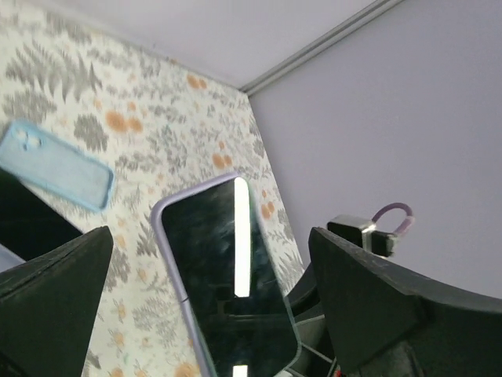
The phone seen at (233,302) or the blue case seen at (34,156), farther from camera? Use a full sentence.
Between the phone seen at (233,302) and the blue case seen at (34,156), the greater distance from the camera belongs to the blue case.
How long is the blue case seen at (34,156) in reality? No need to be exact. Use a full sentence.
Tip to tip, the blue case seen at (34,156) measures about 15 cm.
